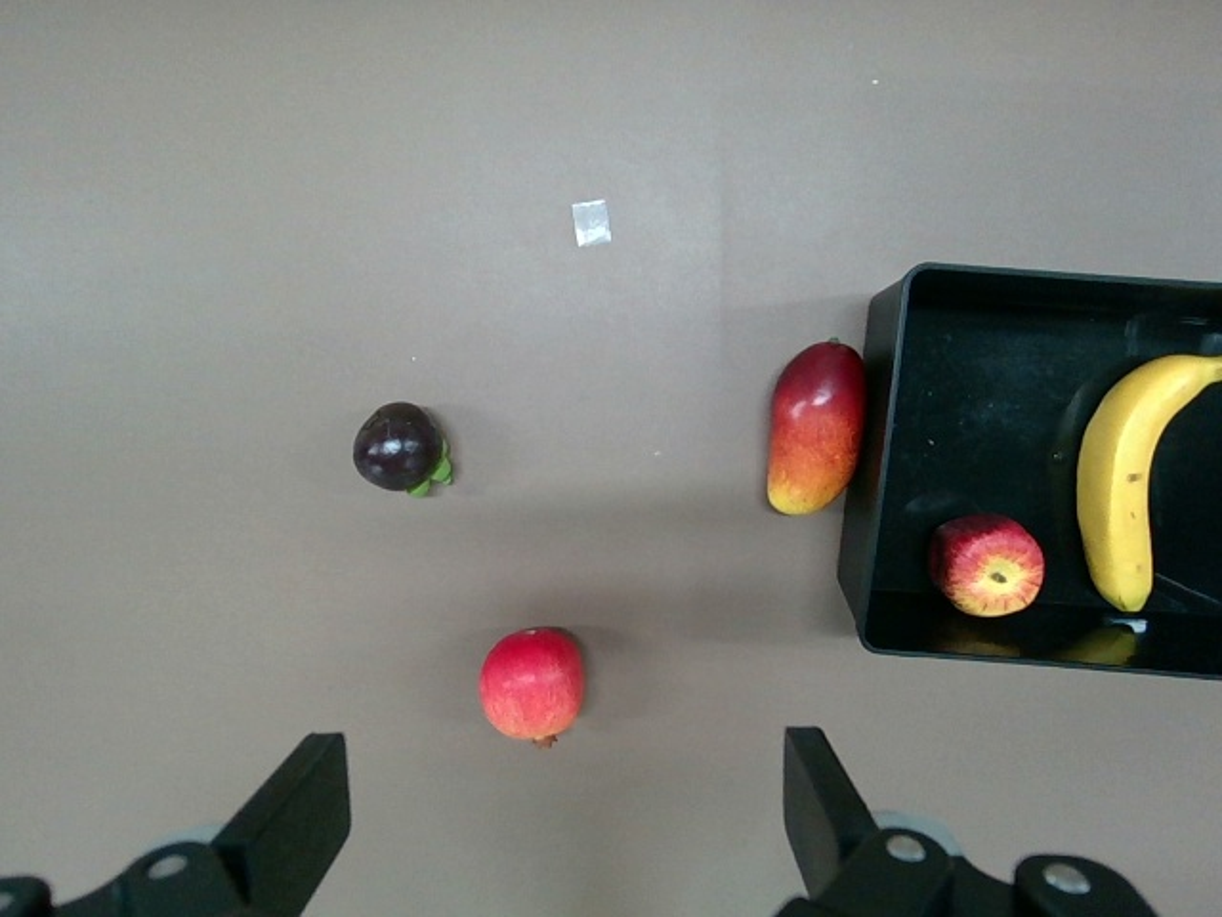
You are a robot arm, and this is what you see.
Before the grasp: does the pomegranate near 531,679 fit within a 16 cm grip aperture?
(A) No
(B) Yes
(B) Yes
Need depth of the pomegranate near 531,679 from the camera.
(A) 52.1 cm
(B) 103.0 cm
(A) 52.1 cm
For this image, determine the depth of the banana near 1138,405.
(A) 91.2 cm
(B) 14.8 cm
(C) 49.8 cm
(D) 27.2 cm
(C) 49.8 cm
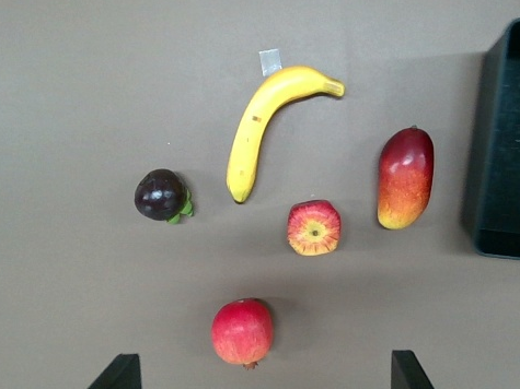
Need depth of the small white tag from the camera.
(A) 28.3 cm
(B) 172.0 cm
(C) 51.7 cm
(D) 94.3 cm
(C) 51.7 cm
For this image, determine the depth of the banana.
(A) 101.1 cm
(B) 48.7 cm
(B) 48.7 cm
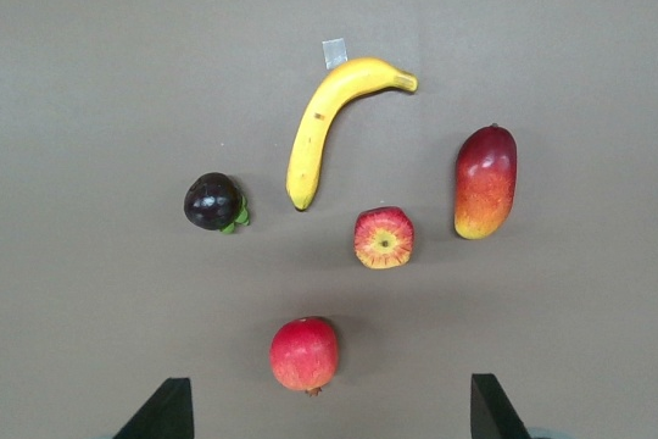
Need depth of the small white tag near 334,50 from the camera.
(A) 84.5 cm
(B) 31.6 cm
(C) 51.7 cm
(C) 51.7 cm
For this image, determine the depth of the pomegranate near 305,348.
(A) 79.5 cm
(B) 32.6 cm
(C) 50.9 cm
(C) 50.9 cm
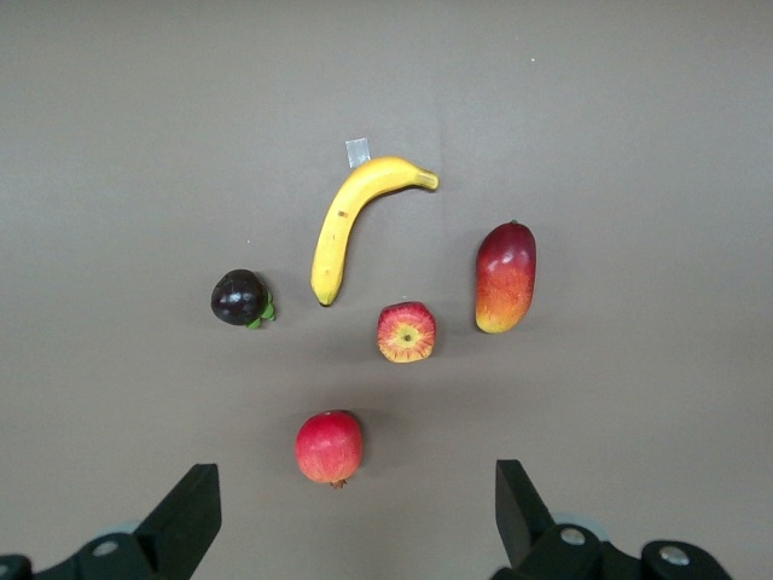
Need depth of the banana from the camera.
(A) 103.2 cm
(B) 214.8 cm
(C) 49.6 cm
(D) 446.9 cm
(C) 49.6 cm
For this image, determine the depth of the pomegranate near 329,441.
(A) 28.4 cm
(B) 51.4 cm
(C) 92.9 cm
(B) 51.4 cm
